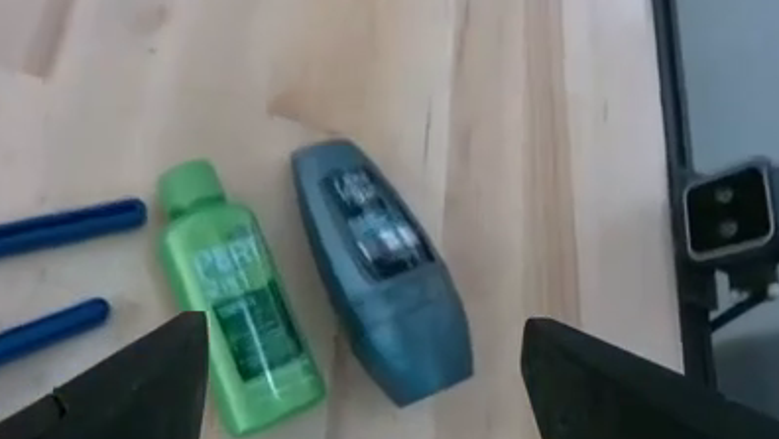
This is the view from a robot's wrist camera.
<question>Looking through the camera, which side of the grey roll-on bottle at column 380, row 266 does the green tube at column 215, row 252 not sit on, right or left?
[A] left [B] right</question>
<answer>[B] right</answer>
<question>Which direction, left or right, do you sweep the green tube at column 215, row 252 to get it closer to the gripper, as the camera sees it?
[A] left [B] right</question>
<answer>[B] right</answer>
